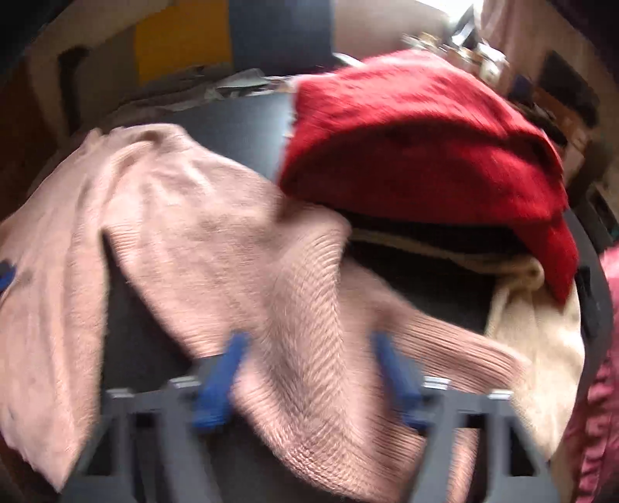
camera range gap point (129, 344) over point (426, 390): 44mm.
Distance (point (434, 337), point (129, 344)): 168mm.
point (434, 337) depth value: 104mm.
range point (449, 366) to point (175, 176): 213mm.
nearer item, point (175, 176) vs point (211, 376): Point (211, 376).
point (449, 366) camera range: 97mm.
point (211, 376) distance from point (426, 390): 73mm.
